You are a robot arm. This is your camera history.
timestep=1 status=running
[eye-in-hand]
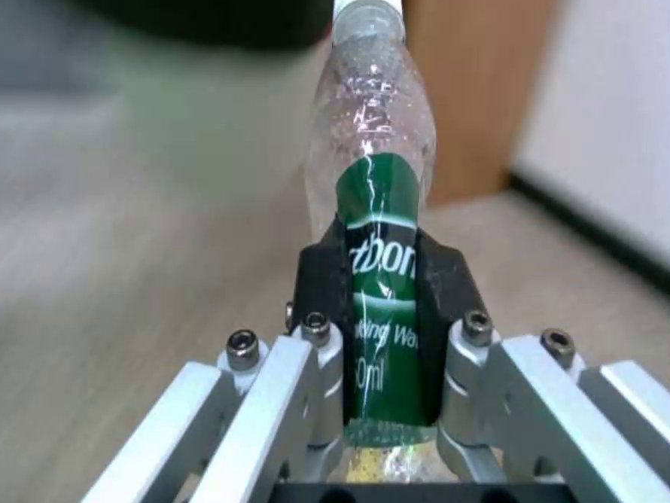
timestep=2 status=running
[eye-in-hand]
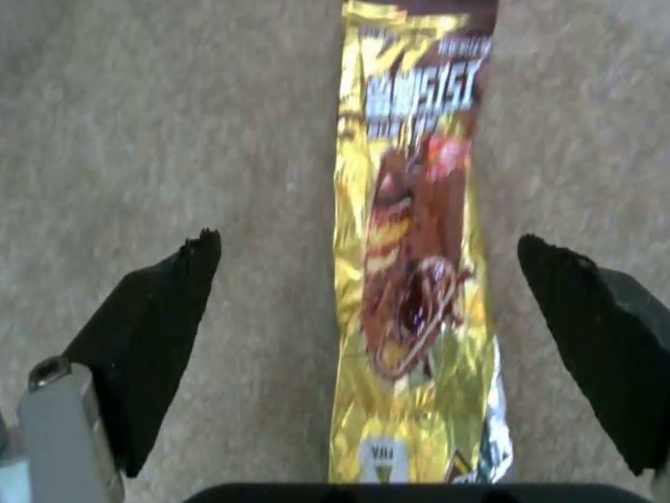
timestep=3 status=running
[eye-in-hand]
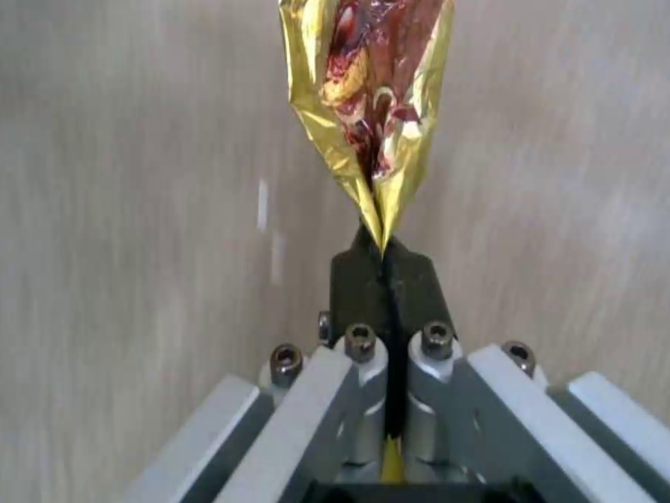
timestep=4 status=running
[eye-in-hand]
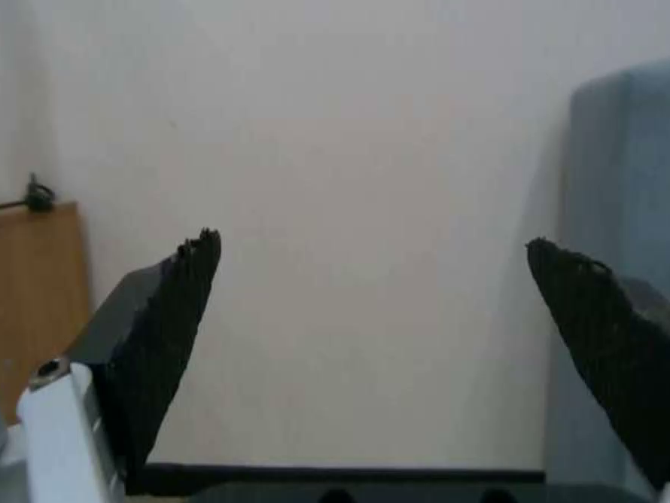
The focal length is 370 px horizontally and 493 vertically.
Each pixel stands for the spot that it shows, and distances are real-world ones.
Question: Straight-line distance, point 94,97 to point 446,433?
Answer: ~78.0 centimetres

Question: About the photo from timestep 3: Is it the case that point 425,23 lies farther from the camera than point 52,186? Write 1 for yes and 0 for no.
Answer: 0

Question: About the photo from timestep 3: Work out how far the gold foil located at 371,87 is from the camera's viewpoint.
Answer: ~13.4 centimetres

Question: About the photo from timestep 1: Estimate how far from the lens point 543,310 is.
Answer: ~52.9 centimetres

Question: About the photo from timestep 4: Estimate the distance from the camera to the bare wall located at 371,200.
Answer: ~63.2 centimetres

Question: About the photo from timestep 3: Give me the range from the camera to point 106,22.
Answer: ~28.2 centimetres

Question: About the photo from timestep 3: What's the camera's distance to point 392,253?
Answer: ~12.9 centimetres

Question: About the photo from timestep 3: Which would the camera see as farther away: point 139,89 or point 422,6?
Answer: point 139,89

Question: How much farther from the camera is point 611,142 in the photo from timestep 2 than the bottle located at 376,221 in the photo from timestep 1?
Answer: 7.2 centimetres

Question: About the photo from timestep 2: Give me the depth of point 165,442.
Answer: ~16.4 centimetres

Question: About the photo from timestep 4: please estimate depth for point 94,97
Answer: ~64.4 centimetres

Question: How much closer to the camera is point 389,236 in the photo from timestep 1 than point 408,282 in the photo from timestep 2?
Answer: 4.8 centimetres

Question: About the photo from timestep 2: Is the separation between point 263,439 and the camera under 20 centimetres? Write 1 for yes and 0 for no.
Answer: 1

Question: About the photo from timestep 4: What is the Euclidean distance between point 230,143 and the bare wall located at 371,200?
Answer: ~25.6 centimetres

